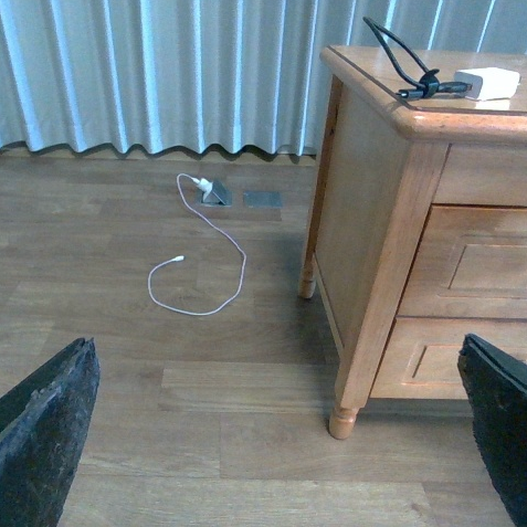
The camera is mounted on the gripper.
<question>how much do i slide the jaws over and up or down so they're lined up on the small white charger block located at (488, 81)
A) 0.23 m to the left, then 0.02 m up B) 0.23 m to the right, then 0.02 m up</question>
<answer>B</answer>
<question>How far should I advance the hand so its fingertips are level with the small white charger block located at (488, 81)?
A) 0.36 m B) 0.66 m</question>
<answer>A</answer>
